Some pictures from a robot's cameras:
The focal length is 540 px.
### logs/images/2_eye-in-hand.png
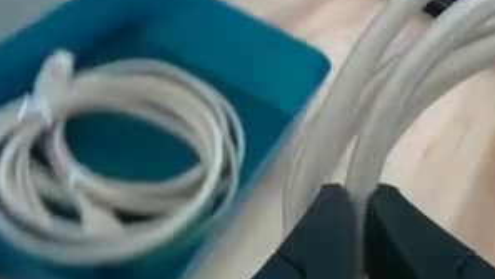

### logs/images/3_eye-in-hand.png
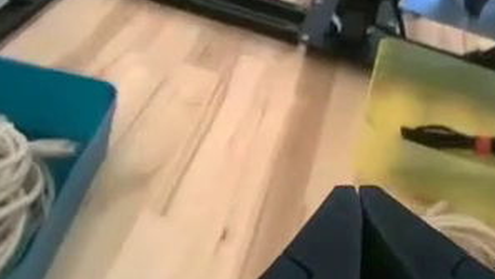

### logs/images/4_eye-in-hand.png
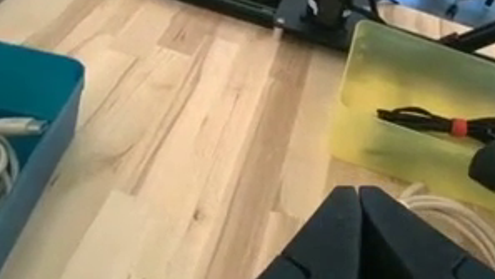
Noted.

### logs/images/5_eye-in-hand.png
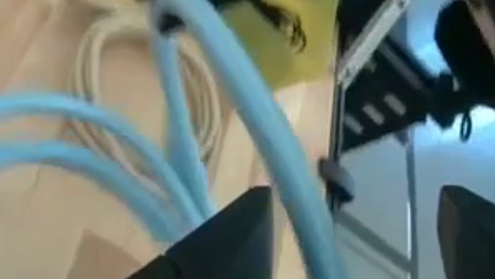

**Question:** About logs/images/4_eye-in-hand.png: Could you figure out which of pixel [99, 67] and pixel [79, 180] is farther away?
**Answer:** pixel [99, 67]

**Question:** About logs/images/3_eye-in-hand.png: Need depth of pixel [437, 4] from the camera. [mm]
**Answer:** roughly 2640 mm

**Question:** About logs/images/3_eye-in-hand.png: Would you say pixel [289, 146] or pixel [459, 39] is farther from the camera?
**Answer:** pixel [459, 39]

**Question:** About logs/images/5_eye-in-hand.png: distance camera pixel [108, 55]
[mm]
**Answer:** roughly 443 mm

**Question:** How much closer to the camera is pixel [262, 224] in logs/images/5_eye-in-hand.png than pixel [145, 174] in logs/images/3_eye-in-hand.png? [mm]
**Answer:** 418 mm

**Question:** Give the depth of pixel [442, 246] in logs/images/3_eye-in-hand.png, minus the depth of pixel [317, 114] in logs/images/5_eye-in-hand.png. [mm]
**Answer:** -552 mm

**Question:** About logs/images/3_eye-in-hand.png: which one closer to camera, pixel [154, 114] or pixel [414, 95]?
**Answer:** pixel [154, 114]

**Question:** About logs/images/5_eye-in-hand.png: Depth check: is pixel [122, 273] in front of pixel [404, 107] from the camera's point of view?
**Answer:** yes

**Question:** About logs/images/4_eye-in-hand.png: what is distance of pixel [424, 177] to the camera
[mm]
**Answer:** roughly 526 mm

